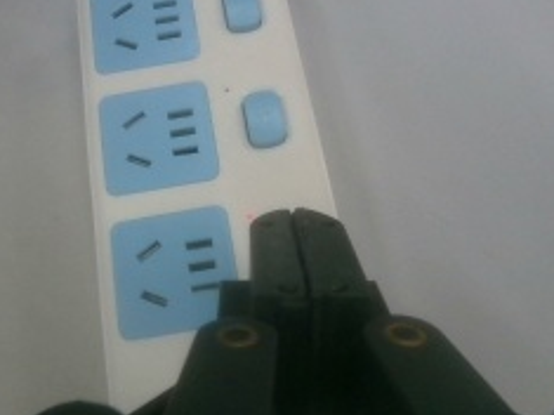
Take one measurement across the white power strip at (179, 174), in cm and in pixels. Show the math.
True span ≈ 6.9 cm
Edge pixels: (92, 183), (322, 160)
Apparent span = √((322 − 92)² + (183 − 160)²) = 231 px
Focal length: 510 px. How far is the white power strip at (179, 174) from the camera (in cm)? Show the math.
Depth = focal length × true span ÷ apparent span = 510 × 6.9 ÷ 231 = 15.2 cm
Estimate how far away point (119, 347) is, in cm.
13.9
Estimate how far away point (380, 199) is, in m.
0.180
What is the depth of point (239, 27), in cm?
16.6
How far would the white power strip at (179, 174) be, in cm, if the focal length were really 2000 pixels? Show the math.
Depth = focal length × true span ÷ apparent span = 2000 × 6.9 ÷ 231 = 59.7 cm
